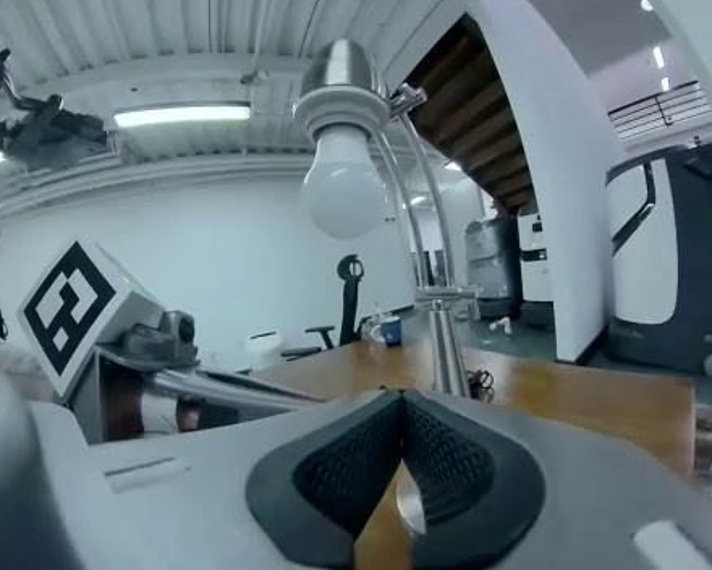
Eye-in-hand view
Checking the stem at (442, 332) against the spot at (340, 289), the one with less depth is the stem at (442, 332).
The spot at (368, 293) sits 3.5 m from the camera.
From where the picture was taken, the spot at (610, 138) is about 1.5 m away.
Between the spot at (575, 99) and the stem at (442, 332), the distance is 2.5 m.
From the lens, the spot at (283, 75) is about 1.6 m away.
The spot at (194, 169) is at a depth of 2.5 m.
